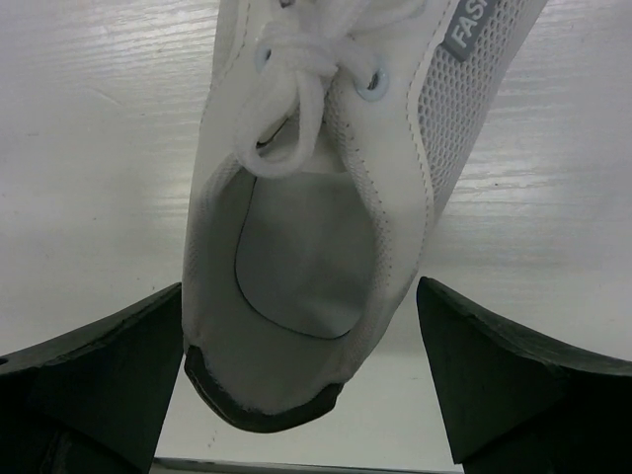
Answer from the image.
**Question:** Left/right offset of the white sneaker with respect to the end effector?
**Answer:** 0.3 centimetres right

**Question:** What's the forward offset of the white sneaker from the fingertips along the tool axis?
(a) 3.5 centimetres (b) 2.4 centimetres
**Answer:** (a) 3.5 centimetres

